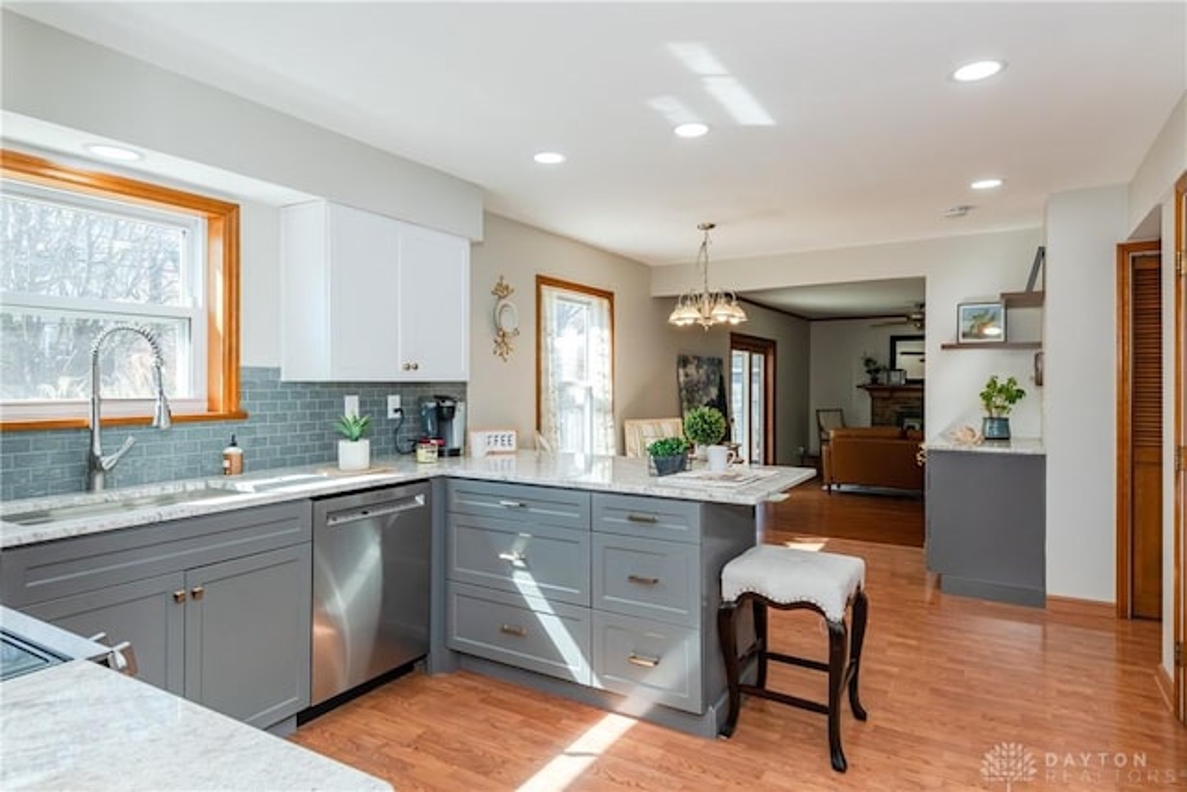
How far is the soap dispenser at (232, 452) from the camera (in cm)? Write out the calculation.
Edge pixels: (233, 433), (233, 475)
Physical size ≈ 18.0 cm
Size in the image = 475 - 433 = 42 px
Focal length ≈ 680 px
Distance = focal length × physical size / size in the image = 680 × 18.0 / 42 = 291.4 cm
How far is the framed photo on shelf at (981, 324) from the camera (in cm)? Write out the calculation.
Edge pixels: (957, 321), (1005, 321)
Physical size ≈ 35.5 cm
Size in the image = 1005 - 957 = 48 px
Distance = focal length × physical size / size in the image = 680 × 35.5 / 48 = 502.9 cm
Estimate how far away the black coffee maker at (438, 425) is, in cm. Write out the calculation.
Edge pixels: (442, 394), (442, 455)
Physical size ≈ 34.6 cm
Size in the image = 455 - 394 = 61 px
Distance = focal length × physical size / size in the image = 680 × 34.6 / 61 = 385.7 cm
